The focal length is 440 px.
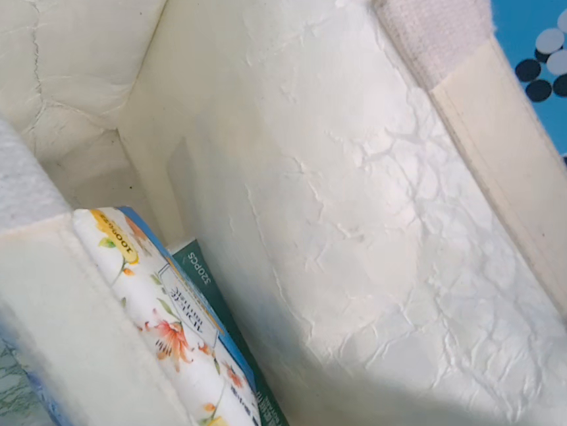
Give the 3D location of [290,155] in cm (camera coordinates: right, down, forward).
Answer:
(0.1, -2.5, 22.2)

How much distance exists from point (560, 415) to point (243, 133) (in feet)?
0.614

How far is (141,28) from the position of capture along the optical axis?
0.772ft

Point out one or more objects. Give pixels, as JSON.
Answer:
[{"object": "green pack", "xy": [204, 273]}]

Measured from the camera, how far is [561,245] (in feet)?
0.702

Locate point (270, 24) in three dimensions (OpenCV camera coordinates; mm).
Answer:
(-8, -74, 196)

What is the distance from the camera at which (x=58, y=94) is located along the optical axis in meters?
0.258

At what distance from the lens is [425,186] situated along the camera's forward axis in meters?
0.206

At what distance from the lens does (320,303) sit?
0.803 feet

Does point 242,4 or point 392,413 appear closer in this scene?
point 242,4

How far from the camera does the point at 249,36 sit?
0.204 m

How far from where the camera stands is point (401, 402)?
0.824 ft

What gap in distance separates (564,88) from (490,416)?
0.378 meters

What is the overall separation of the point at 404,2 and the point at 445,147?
0.056 m

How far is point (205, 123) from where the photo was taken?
0.251 meters

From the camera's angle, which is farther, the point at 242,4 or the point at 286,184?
the point at 286,184
